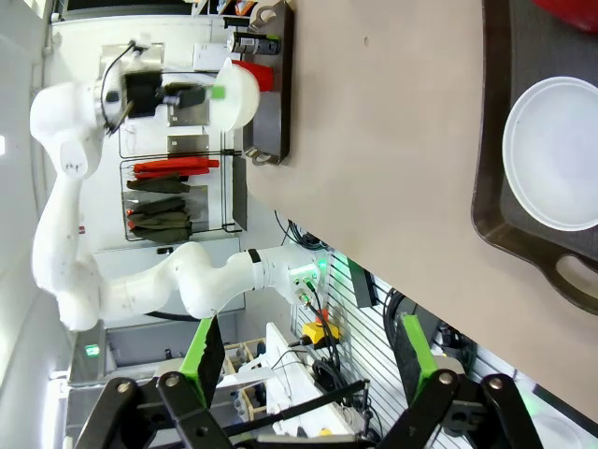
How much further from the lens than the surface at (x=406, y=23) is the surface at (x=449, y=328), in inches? 6
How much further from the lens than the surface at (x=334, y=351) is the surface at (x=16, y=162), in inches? 59
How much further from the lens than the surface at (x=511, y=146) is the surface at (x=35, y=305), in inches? 96
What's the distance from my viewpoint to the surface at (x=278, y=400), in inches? 49
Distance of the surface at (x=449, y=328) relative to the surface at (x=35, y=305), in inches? 147
